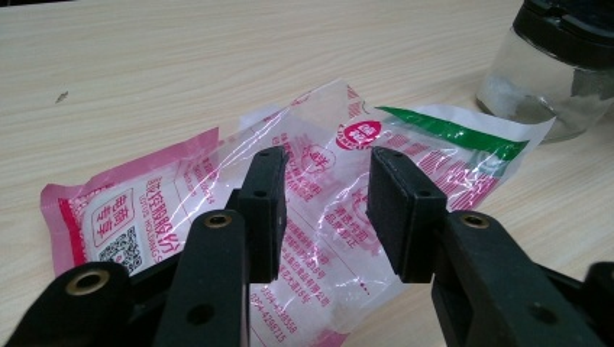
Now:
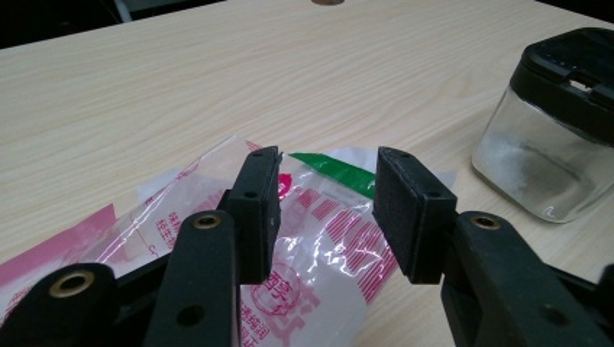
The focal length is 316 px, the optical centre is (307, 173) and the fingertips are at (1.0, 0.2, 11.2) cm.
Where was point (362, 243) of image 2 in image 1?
[453, 177]
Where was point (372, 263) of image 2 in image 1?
[463, 193]
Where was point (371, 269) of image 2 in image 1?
[462, 196]
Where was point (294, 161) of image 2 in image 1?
[382, 113]
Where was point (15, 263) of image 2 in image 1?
[133, 166]
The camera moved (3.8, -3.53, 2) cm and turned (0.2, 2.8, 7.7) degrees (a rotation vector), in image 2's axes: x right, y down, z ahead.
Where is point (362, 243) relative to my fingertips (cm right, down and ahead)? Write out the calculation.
Same point in image 1: (453, 177)
Lens distortion: small
Without the rotation = (453, 177) rotated by (-0.2, -2.8, -7.7) degrees = (434, 160)
Disparity in y = 160 − 243 = -83 px
Pixels from centre = 160 − 173 = -13 px
Depth = (focal length × move down − pixels from centre × move ahead) ÷ disparity = (316 × (-3.53) − (-13) × 2) ÷ (-83) = (-1115.48 − (-26)) ÷ (-83) = -1089.48 ÷ (-83) = 13.1 cm
Right of the camera = (x − centre x) × depth ÷ focal length = (362 − 307) × 13.1 ÷ 316 = 2.3 cm
Down from the camera = (y − centre y) × depth ÷ focal length = (243 − 173) × 13.1 ÷ 316 = 2.9 cm
Offset = (right, down, depth) − fingertips = (2.3, 2.9, 13.1) − (1.0, 0.2, 11.2) = (1.3, 2.7, 1.9) cm
Between the fingers? no
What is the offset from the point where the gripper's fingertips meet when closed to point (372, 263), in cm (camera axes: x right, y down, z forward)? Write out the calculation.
Same point in image 1: (463, 193)
Lens distortion: small
Without the rotation = (463, 193) rotated by (-0.2, -2.8, -7.7) degrees = (446, 174)
Disparity in y = 174 − 263 = -89 px
Pixels from centre = 174 − 173 = 1 px
Depth = (focal length × move down − pixels from centre × move ahead) ÷ disparity = (316 × (-3.53) − 1 × 2) ÷ (-89) = (-1115.48 − 2) ÷ (-89) = -1117.48 ÷ (-89) = 12.6 cm
Right of the camera = (x − centre x) × depth ÷ focal length = (372 − 307) × 12.6 ÷ 316 = 2.6 cm
Down from the camera = (y − centre y) × depth ÷ focal length = (263 − 173) × 12.6 ÷ 316 = 3.6 cm
Offset = (right, down, depth) − fingertips = (2.6, 3.6, 12.6) − (1.0, 0.2, 11.2) = (1.6, 3.4, 1.4) cm
Between the fingers? no
